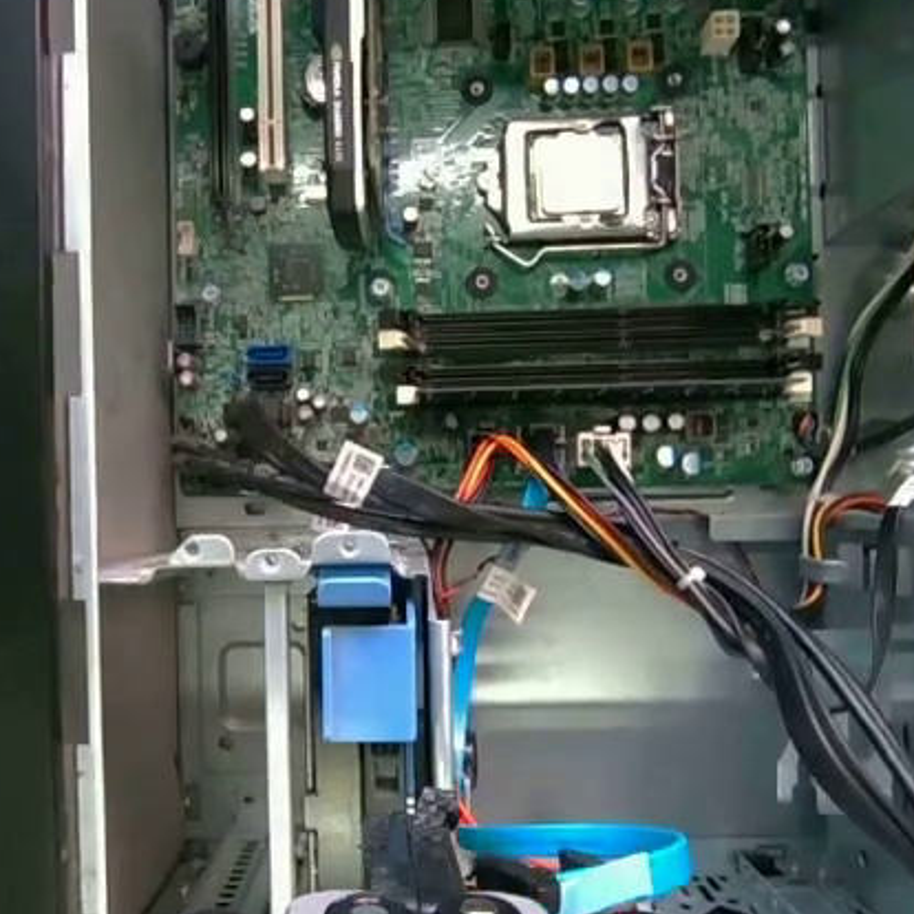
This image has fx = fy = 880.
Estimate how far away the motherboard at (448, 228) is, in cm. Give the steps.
Real size ≈ 24.3 cm
Endpoints: (175, 228), (811, 228)
Size in pixels = 811 − 175 = 636 px
Depth = focal length × real size ÷ size in pixels = 880 × 24.3 ÷ 636 = 33.6 cm
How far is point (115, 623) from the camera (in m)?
0.272
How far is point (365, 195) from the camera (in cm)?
27.5
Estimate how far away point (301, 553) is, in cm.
20.3
